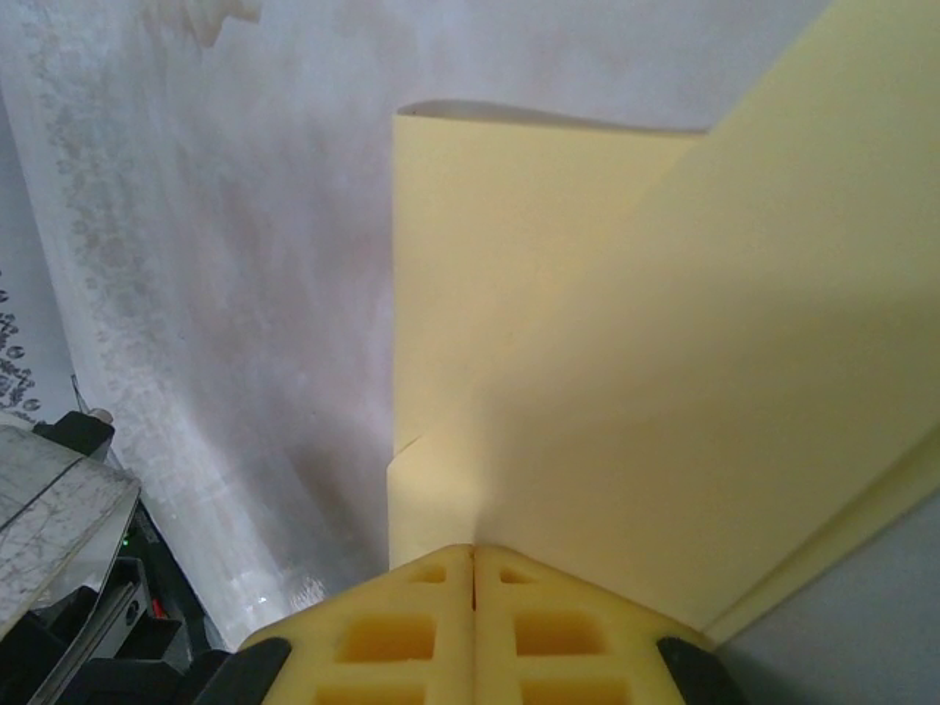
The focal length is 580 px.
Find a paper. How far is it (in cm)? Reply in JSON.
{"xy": [736, 370], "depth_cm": 5.3}
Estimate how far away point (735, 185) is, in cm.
5.0
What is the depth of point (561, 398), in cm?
7.2
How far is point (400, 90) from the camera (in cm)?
8.1
